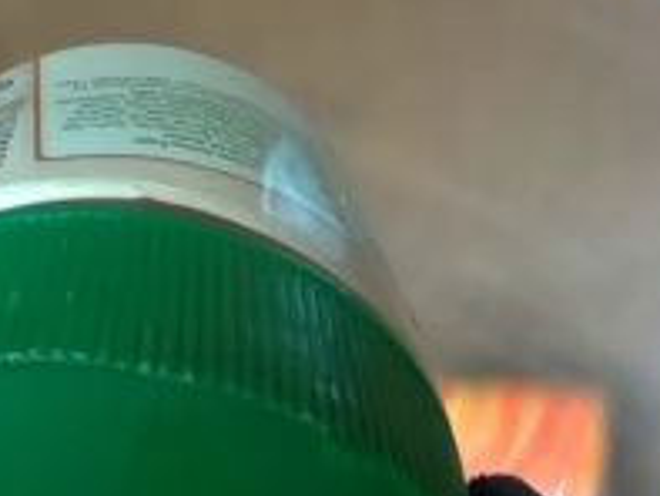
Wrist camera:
From where the camera is, is point (420, 135) the more distant one compared to point (232, 397)? True or false?
Answer:
True.
Is point (189, 457) further away from the camera than point (467, 366)? True or false?
Answer:
False.
What's the range from the camera to point (581, 393)?
Answer:
That's 14.2 inches.
Taking depth into account, what's the distance between point (149, 293) and point (326, 320)?
Answer:
About 0.6 inches apart.
Depth reading at point (326, 320)?
Answer:
Close to 3.3 inches.
depth from camera for point (149, 293)
Answer:
It's roughly 2.9 inches from the lens.
